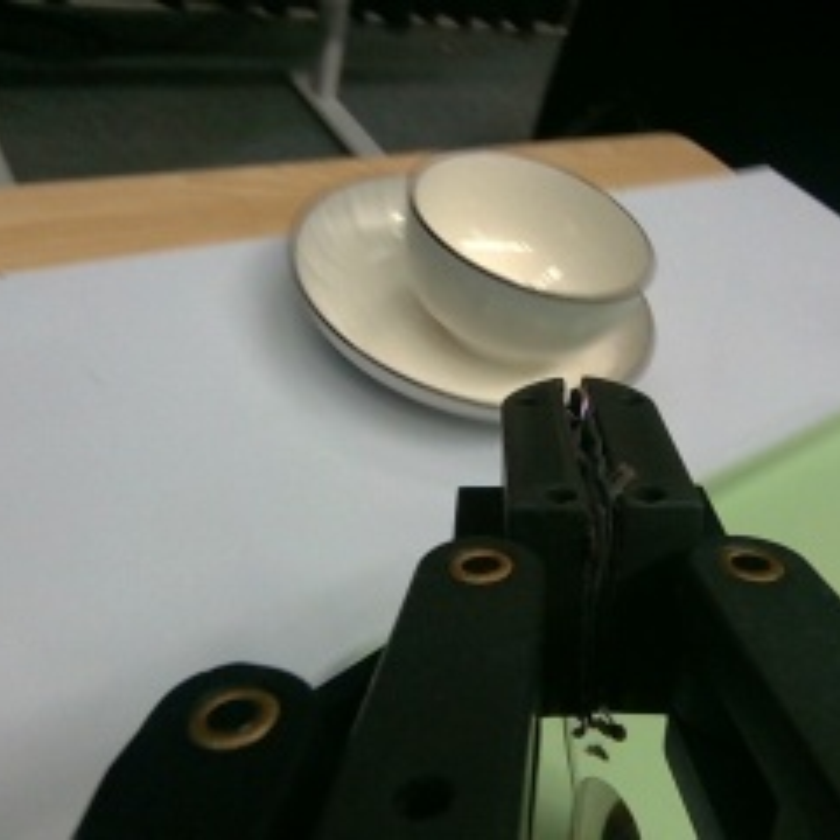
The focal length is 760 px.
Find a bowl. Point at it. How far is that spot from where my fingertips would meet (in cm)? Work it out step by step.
Where the fingertips would meet: at (565, 471), depth ≈ 11.4 cm
Bowl: at (533, 253), depth ≈ 38.6 cm
Forward = object depth - fingertip depth = 38.6 - 11.4 = 27.2 cm
Right of the fingertips ≈ 0.7 cm
Down from the fingertips ≈ -9.2 cm
Straight-line distance = sqrt(forward^2 + right^2 + down^2) = sqrt(27.2^2 + 0.7^2 + (-9.2)^2) = 28.7 cm
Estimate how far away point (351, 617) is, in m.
0.264
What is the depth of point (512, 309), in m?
0.312
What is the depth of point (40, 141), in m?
1.460
